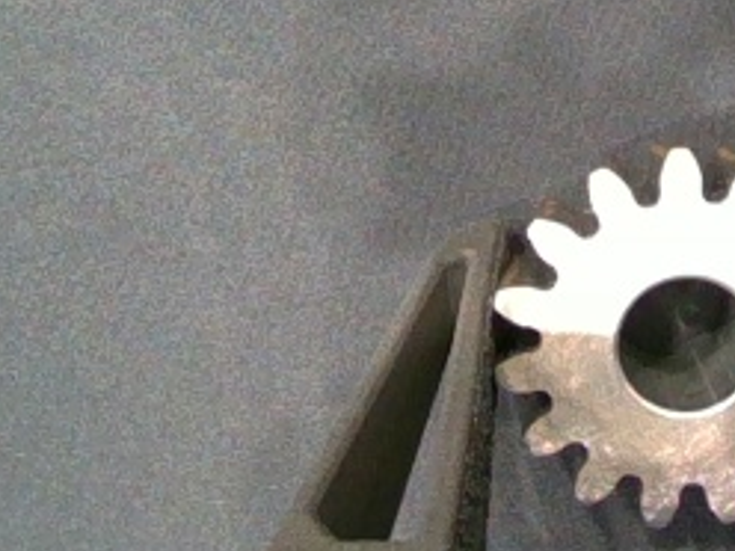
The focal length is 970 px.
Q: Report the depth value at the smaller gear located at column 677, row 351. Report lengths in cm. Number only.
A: 11.3
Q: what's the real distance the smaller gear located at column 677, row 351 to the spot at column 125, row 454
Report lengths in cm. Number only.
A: 7.5
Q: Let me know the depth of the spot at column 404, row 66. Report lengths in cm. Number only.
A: 12.2
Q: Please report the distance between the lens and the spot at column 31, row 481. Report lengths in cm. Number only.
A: 14.3
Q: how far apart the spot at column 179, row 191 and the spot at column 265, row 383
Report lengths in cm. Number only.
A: 2.7
